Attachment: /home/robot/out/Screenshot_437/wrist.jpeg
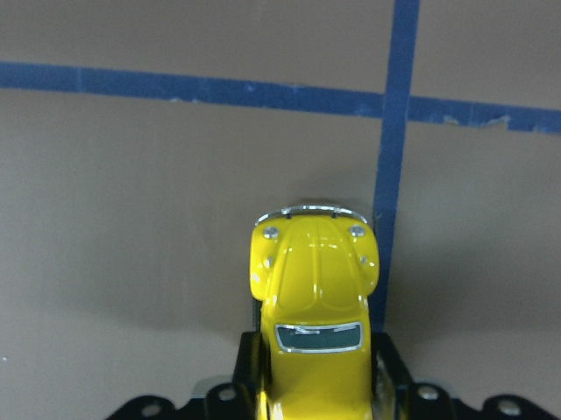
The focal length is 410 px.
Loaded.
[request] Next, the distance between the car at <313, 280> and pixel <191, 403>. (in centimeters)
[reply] About 5.3 centimetres.
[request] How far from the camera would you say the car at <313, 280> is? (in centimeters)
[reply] About 13.7 centimetres.
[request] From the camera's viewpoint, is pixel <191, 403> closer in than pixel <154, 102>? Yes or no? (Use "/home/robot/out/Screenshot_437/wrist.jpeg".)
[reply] Yes.
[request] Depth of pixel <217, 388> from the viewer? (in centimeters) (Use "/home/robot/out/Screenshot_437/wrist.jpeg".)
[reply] About 11.3 centimetres.
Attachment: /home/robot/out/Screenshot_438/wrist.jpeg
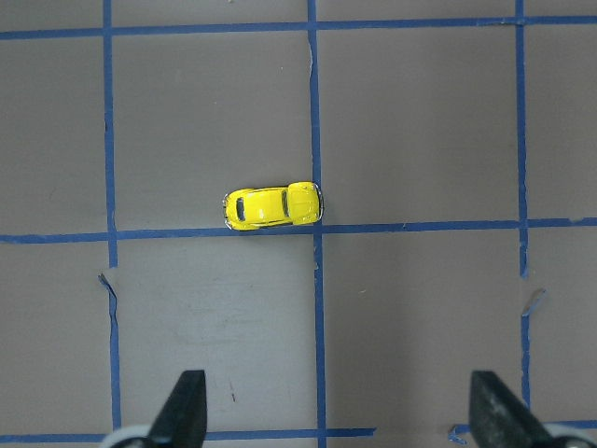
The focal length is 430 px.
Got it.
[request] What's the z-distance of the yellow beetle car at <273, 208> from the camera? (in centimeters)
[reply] About 46.8 centimetres.
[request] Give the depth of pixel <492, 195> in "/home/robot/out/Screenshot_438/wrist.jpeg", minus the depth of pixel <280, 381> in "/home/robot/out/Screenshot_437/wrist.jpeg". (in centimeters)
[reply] 37.7 centimetres.
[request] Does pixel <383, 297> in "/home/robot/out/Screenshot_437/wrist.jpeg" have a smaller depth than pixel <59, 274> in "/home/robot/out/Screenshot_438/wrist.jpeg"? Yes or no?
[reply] Yes.
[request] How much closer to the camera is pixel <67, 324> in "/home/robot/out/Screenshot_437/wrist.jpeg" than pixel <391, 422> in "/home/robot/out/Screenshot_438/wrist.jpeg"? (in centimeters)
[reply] 34.3 centimetres.
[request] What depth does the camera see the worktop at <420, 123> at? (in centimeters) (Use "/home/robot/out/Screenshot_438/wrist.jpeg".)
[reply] About 50.6 centimetres.
